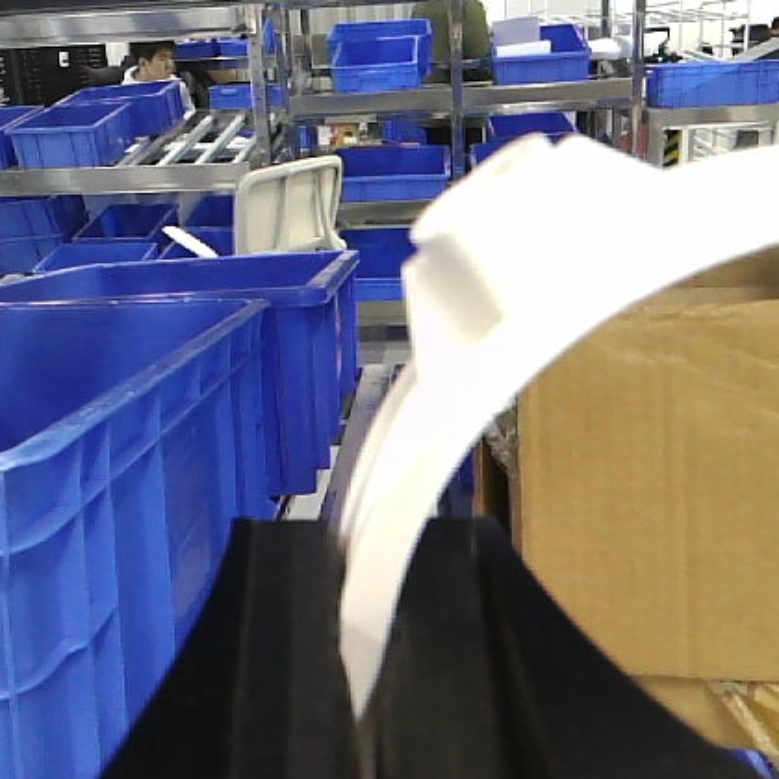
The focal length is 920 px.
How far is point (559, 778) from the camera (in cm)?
6.9
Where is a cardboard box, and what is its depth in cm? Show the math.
Pixel: (739, 468)
Endpoints: (737, 305), (737, 742)
Size in pixels = 742 - 305 = 437 px
Real size ~ 18.4 cm
Distance from the camera = focal length * real size / size in pixels = 920 * 18.4 / 437 = 38.7 cm
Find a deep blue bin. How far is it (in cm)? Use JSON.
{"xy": [310, 325], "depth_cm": 69.5}
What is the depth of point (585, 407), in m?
0.372
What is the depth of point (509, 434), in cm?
38.4
